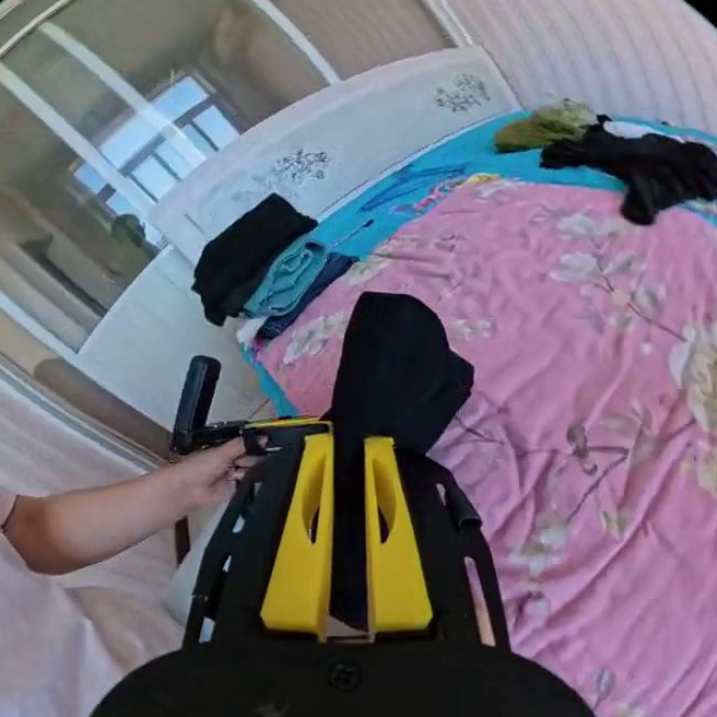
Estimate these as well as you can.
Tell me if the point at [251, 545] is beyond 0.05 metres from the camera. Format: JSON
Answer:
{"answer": true}
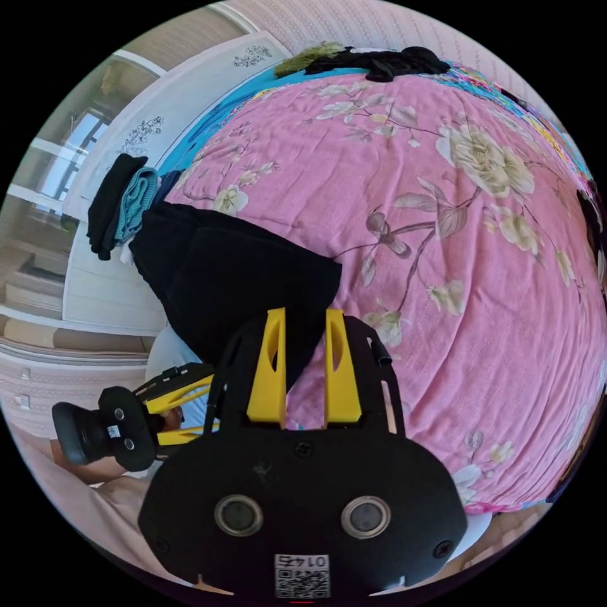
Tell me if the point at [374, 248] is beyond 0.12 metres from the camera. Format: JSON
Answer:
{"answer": true}
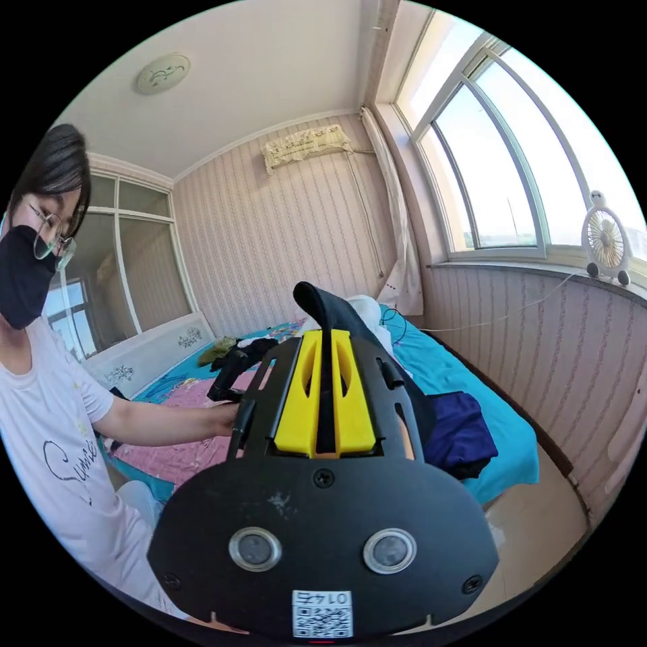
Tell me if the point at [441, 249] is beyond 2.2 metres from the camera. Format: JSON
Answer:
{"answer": false}
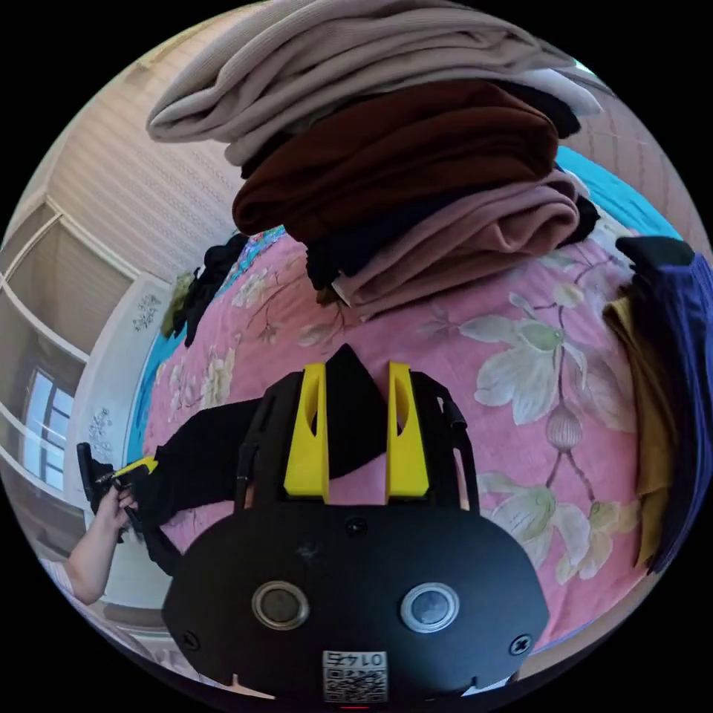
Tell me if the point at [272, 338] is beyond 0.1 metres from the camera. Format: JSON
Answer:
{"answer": true}
